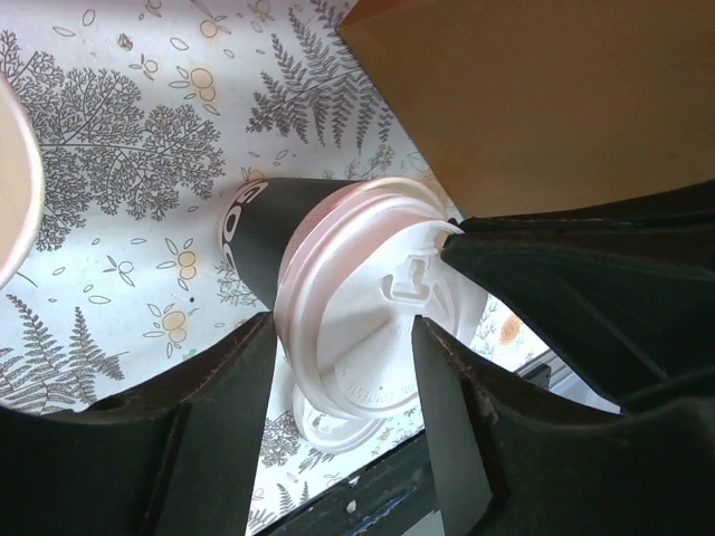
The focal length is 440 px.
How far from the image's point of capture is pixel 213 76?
0.23 meters

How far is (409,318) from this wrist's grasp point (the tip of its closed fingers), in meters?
0.03

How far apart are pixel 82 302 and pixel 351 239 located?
15.5cm

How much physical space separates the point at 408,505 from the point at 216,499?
0.44 metres

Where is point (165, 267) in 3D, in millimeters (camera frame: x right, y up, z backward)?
(-100, 3, -239)

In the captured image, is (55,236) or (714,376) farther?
(55,236)

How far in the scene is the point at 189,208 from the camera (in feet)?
0.78

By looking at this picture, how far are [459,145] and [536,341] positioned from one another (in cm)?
34.3

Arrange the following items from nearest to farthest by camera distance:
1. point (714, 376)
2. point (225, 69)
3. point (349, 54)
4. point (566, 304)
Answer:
point (714, 376) < point (566, 304) < point (225, 69) < point (349, 54)

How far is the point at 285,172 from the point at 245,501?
0.647 ft

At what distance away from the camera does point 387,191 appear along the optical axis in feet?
0.51

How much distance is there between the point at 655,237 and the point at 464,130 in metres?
0.17

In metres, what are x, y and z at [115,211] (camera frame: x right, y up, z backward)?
(-0.116, 0.030, -0.216)

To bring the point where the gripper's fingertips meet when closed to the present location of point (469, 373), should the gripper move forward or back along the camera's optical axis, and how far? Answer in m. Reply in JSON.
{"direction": "back", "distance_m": 0.057}

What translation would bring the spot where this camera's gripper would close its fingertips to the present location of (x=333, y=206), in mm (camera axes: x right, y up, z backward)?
(-4, 41, -2)

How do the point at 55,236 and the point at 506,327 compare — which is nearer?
the point at 55,236

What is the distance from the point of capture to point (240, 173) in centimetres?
25.0

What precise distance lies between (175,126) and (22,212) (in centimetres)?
13.1

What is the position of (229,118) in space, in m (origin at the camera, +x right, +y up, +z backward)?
(-0.065, 0.083, -0.237)

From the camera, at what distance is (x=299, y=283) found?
0.14 meters

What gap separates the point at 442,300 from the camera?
0.561 feet

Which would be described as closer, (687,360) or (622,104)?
(687,360)

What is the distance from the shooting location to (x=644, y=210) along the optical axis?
131 millimetres

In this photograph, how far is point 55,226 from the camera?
202 mm

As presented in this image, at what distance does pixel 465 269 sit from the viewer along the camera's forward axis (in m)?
0.16

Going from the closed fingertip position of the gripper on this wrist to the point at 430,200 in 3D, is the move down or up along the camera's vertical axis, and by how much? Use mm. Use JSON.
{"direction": "up", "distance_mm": 46}

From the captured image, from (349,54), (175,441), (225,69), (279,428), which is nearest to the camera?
(175,441)
